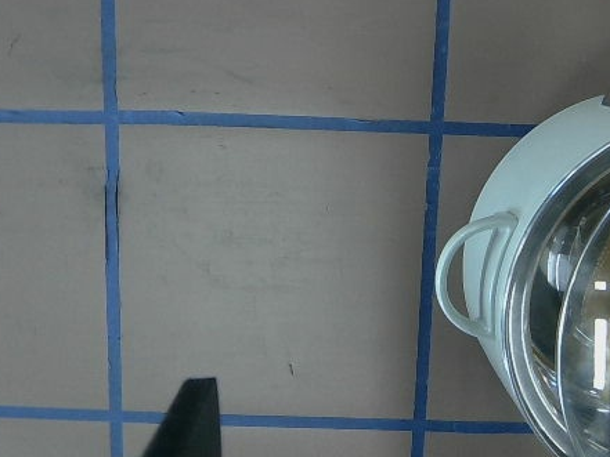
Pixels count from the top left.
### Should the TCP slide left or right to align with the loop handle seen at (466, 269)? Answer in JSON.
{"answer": "right"}

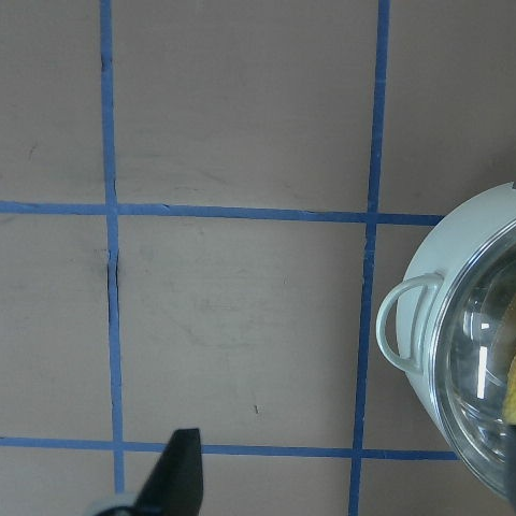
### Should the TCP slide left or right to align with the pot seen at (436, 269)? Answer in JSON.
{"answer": "right"}

